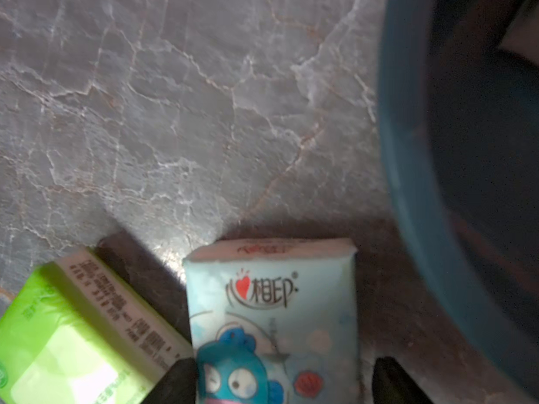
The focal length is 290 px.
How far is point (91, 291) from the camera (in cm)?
10.5
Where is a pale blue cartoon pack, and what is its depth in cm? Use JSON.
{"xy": [270, 290], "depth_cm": 8.6}
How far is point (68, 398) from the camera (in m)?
0.100
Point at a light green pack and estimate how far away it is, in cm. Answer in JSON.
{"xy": [81, 349], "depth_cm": 9.7}
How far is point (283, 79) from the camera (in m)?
0.105
